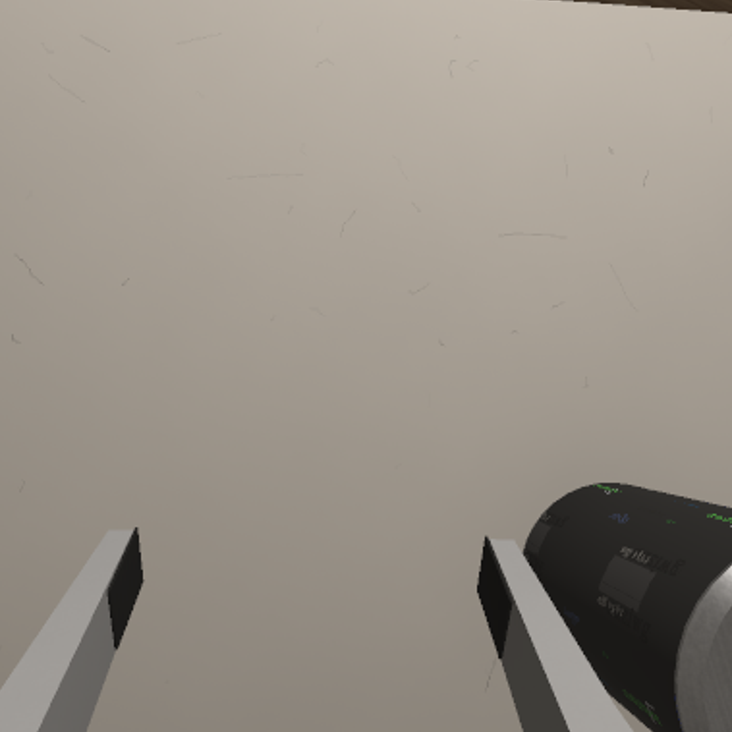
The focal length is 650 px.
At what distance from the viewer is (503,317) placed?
273 mm

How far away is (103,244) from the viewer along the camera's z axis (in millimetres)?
251

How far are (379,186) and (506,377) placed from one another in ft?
0.306

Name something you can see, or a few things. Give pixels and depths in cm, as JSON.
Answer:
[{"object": "can", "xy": [715, 638], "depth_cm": 16.1}]

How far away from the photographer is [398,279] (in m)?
0.268

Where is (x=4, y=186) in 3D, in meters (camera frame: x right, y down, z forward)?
(-0.140, -0.070, 0.247)

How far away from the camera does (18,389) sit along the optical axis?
9.58 inches

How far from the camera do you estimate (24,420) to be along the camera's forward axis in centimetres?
24.3

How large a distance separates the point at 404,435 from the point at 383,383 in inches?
0.90

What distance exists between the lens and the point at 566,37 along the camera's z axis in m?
0.284

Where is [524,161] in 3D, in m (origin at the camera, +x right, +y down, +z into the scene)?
(0.064, -0.083, 0.278)

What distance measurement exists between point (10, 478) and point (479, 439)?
0.612 ft

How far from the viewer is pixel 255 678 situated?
0.250 meters

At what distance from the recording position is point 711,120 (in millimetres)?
291
